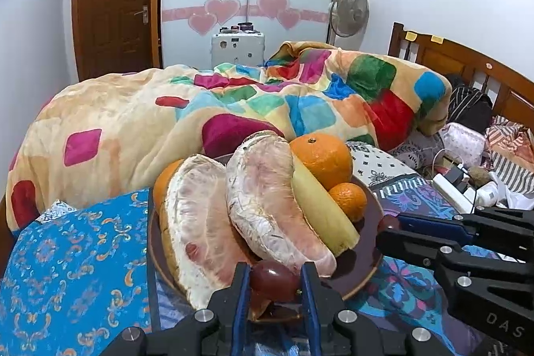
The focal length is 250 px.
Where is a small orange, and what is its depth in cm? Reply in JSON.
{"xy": [348, 200], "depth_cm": 18.2}
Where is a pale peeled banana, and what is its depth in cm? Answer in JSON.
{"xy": [324, 206], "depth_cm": 15.9}
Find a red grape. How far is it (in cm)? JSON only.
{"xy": [274, 282], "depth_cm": 11.1}
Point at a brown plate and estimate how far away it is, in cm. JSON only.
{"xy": [364, 266], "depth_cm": 15.8}
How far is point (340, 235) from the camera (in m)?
0.152
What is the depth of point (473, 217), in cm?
12.7
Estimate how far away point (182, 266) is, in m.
0.114
